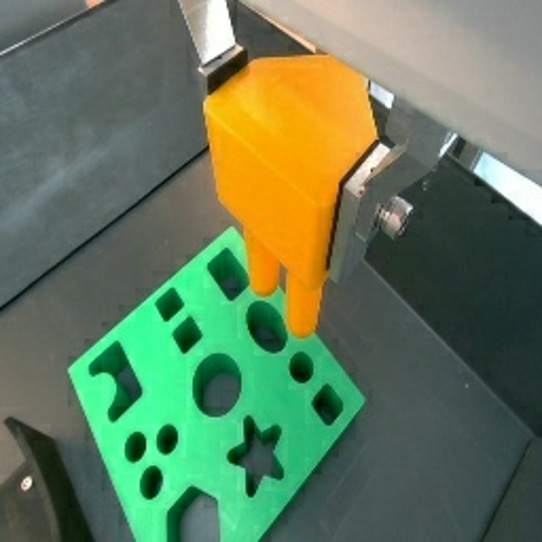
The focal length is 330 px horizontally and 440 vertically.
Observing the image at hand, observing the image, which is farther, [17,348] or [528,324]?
[17,348]

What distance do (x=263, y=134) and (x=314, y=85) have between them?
3.0cm

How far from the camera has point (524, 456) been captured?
0.353 metres

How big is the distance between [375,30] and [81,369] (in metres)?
0.386

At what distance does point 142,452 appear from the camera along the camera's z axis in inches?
13.83

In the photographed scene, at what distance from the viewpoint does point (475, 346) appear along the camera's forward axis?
38.1 cm

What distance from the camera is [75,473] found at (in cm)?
36.2

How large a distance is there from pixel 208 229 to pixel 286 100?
37.8cm

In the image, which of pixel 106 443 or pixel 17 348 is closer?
pixel 106 443

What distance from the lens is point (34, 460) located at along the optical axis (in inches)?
12.50

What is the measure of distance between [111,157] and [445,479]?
546 mm

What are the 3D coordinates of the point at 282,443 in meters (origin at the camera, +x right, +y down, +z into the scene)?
(0.017, 0.128, 0.325)

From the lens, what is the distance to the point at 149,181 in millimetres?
532

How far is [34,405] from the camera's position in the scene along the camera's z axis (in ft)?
1.293

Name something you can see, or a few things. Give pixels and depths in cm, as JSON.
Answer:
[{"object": "green board", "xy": [214, 405], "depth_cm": 38.3}]

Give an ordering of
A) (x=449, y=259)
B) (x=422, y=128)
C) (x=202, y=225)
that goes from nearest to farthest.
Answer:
(x=422, y=128)
(x=449, y=259)
(x=202, y=225)

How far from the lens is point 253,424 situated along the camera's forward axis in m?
0.349

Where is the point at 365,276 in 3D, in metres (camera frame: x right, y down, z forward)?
(0.140, 0.006, 0.460)
